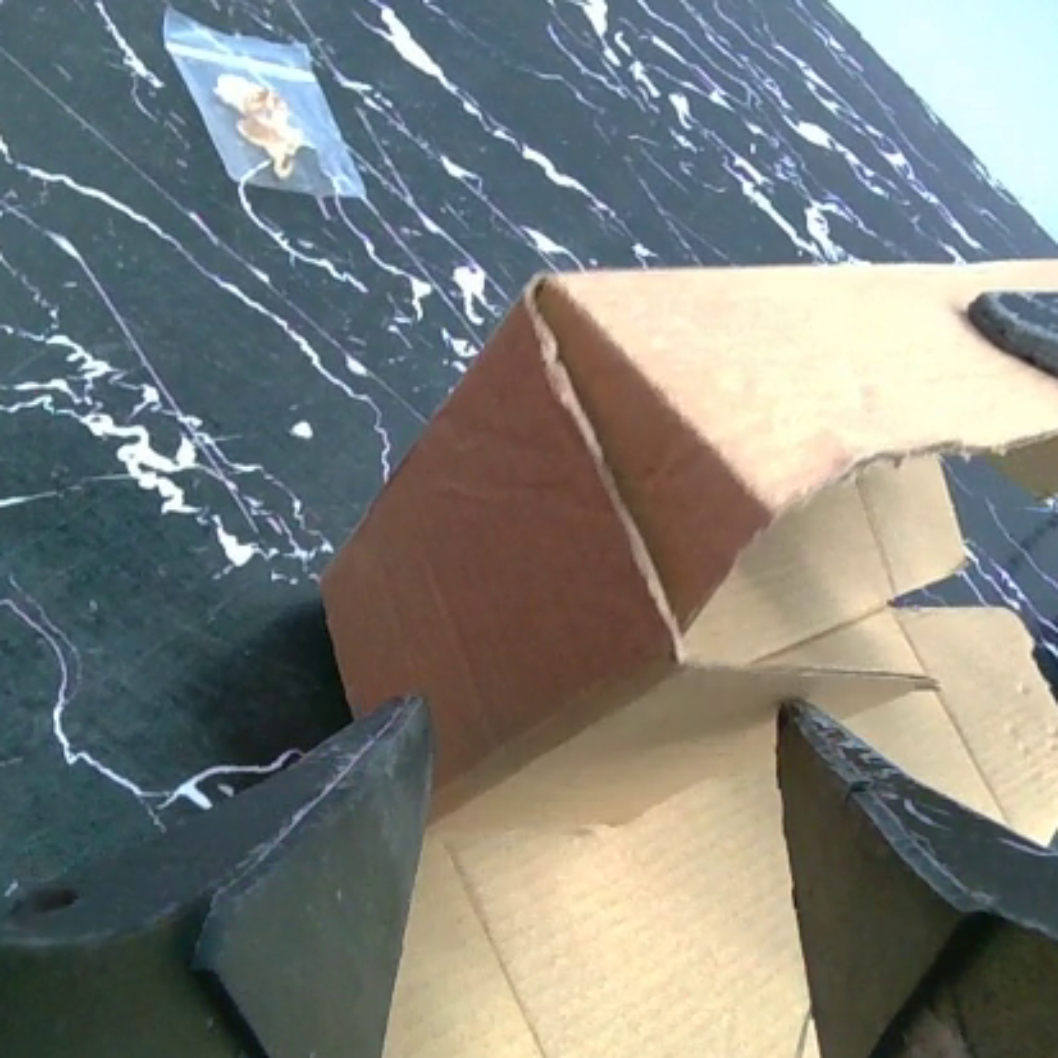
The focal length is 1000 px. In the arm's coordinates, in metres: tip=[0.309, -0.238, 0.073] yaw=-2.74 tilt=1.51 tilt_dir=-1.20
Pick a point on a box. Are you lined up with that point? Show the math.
Box: pixel (654, 526)
Spot straight below the gripper: (598, 727)
Gap right in the picture: about -0.016 m (measured parallel to the ground, though from here the point appears right of the landing spot)
Gap up in the picture: about 0.005 m
Picture right, in the arm's axes = (cos(yaw), sin(yaw)) = (cos(-2.74), sin(-2.74)) = (-0.920, -0.391)
Picture up, in the arm's axes = (-sin(yaw), cos(yaw)) = (0.391, -0.920)
Move = gap right * picture right + gap up * picture up = -0.016 * (-0.920, -0.391) + 0.005 * (0.391, -0.920) = (0.017, 0.002) m
Target = tip + move = (0.309, -0.238) + (0.017, 0.002) = (0.326, -0.236) m
Length of the move = sqrt(0.017^2 + 0.002^2) = 0.017 m
Lined up (within 0.02 m)? 0.017 < 0.02, so yes
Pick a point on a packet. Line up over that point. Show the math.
Packet: pixel (257, 90)
Spot straight below the gripper: (598, 727)
Gap right in the picture: about -0.078 m
Gap up in the picture: about 0.194 m
Picture right, in the arm's axes = (cos(yaw), sin(yaw)) = (cos(-2.74), sin(-2.74)) = (-0.920, -0.391)
Picture up, in the arm's axes = (-sin(yaw), cos(yaw)) = (0.391, -0.920)
Move = gap right * picture right + gap up * picture up = -0.078 * (-0.920, -0.391) + 0.194 * (0.391, -0.920) = (0.148, -0.148) m
Target = tip + move = (0.309, -0.238) + (0.148, -0.148) = (0.457, -0.386) m
Length of the move = sqrt(0.148^2 + (-0.148)^2) = 0.209 m
Already lined up (within 0.02 m)? 0.209 >= 0.02, so no
